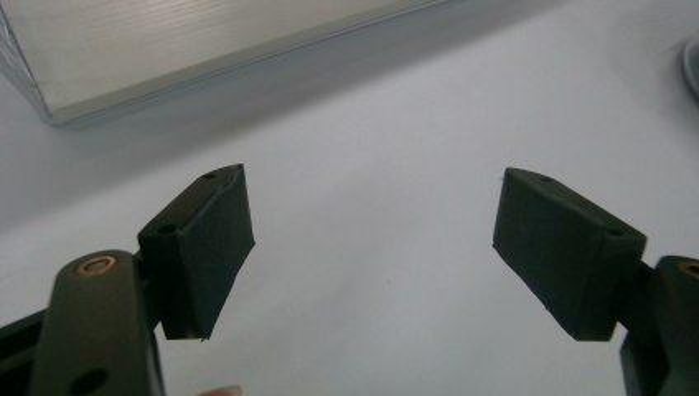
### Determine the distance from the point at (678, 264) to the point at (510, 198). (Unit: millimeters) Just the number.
39

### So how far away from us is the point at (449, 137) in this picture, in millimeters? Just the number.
230

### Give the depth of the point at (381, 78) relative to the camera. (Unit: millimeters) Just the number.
242

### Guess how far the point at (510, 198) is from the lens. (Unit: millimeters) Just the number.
101

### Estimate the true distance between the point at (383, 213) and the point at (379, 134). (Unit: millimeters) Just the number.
53

